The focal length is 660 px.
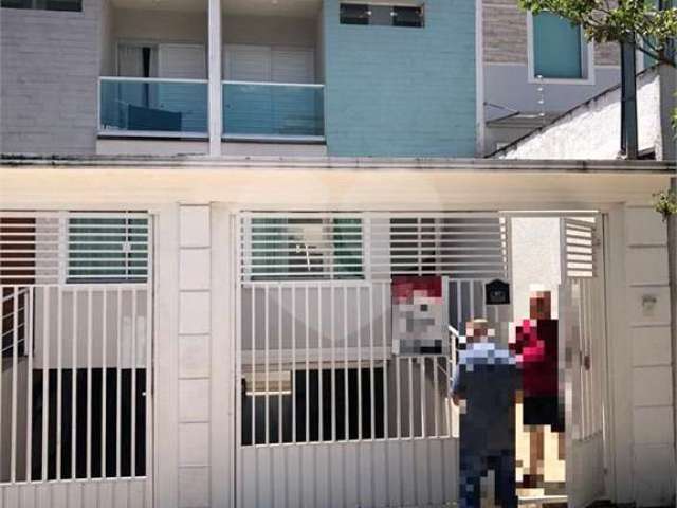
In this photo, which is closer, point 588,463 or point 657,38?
point 657,38

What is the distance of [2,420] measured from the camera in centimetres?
520

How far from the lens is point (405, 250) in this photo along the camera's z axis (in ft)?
18.5

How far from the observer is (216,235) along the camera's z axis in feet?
17.4

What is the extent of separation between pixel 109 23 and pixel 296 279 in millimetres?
8931

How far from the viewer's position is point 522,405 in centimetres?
532

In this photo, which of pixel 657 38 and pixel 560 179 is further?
pixel 560 179

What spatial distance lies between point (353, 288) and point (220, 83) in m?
6.80

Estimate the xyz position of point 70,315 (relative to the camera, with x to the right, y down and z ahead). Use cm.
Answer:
(-235, 54, 579)

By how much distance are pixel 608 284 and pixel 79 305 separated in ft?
14.8

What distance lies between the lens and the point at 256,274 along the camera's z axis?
5543 millimetres

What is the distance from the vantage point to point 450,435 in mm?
5582

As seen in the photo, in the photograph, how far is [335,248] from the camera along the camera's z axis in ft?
18.7

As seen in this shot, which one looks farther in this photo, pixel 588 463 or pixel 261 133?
pixel 261 133

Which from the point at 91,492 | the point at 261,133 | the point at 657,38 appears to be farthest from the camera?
the point at 261,133

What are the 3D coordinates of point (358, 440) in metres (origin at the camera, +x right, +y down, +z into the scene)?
(0.16, 1.54, 5.46)

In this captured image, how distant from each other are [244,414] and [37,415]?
165 cm

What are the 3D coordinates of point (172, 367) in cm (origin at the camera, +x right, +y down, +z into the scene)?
(-130, 90, 520)

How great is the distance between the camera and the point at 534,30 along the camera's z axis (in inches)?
487

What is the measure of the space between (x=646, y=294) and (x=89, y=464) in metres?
4.80

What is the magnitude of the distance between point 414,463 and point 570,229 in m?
2.40

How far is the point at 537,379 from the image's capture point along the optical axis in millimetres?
5332

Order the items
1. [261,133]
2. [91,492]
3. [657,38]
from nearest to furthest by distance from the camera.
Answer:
[657,38], [91,492], [261,133]
